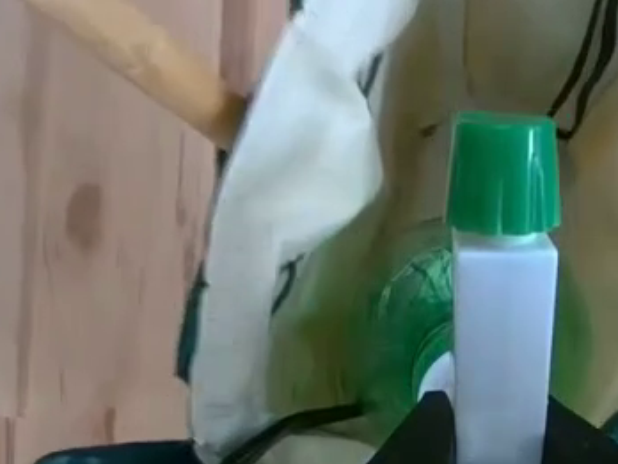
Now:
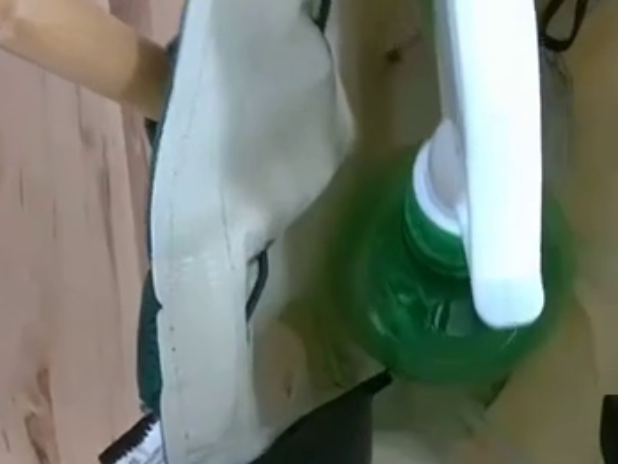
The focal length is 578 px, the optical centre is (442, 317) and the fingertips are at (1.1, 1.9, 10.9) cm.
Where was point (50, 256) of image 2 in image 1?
[133, 314]
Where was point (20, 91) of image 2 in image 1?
[135, 169]
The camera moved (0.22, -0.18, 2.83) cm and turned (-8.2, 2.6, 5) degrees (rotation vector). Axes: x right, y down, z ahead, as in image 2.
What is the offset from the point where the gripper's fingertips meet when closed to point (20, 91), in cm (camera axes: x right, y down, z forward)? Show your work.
Match in image 1: (135, 169)
Lens distortion: small
Corrected for the turn = (135, 169) rotated by (8.2, -2.6, -5) degrees = (69, 103)
Shift in x = 69 - 20 = 49 px
Pixels from centre = 69 - 442 = -373 px
Depth = (focal length * move right - pixels from centre * move ahead) / shift = (578 * 0.22 - (-373) * 2.83) / 49 = (127.16 - (-1055.59)) / 49 = 1182.75 / 49 = 24.1 cm
Right of the camera ≈ -18.0 cm
Down from the camera ≈ -9.5 cm
From the fingertips = (right, down, depth) - fingertips = (-18.0, -9.5, 24.1) - (1.1, 1.9, 10.9) = (-19.1, -11.4, 13.2) cm
Between the fingers? no
